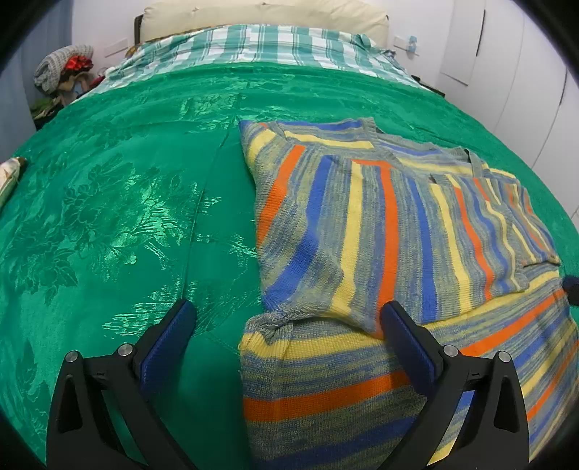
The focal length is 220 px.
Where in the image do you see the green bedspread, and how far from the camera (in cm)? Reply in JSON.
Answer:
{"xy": [108, 202], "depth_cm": 12.9}

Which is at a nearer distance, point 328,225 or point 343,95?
point 328,225

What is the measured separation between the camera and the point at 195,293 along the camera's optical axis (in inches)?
3.80

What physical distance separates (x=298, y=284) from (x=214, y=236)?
0.05 meters

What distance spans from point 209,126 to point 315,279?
192 millimetres

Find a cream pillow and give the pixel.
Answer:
(261, 11)

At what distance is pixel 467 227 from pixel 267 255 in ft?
0.55

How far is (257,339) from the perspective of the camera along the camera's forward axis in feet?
0.27

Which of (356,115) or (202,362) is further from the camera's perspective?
(356,115)

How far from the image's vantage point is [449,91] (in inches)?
43.95

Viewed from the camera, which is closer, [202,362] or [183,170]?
[202,362]

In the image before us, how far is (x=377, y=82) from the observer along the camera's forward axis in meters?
0.50

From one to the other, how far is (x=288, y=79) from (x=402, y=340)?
46.7 cm

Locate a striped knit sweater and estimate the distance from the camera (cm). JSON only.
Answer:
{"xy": [380, 231], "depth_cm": 12.9}

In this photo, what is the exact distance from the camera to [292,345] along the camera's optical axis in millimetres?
84

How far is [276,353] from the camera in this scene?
80 millimetres

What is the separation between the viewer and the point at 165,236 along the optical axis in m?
0.12

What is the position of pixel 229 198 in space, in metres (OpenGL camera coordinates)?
(-0.036, 0.025, -0.136)

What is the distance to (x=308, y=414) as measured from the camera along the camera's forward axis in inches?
2.61

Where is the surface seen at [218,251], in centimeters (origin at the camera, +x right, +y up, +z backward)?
(-3.5, -0.7, -11.2)
